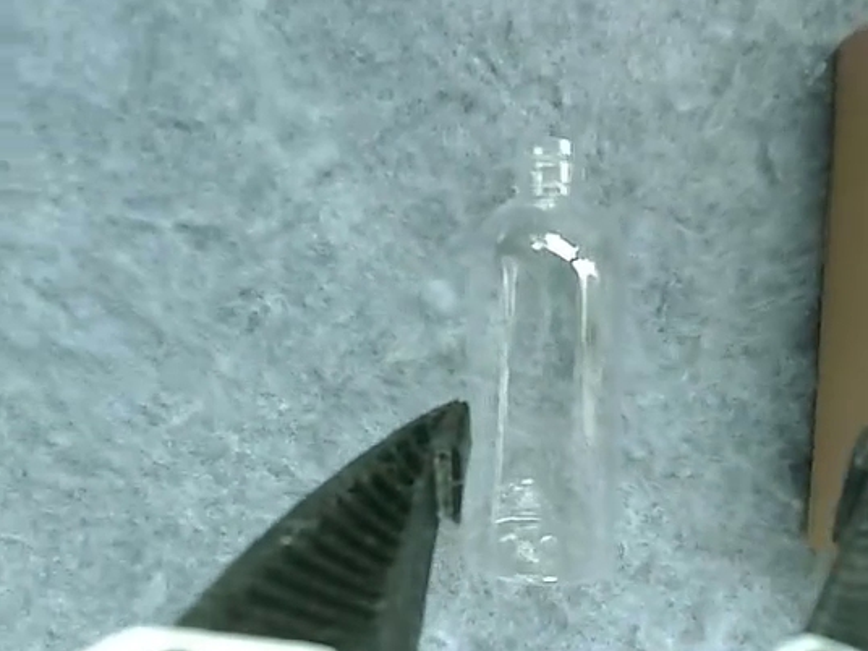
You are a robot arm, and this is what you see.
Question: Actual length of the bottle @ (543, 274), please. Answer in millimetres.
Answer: 132 mm

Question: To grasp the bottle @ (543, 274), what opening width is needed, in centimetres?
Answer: 4.3 cm

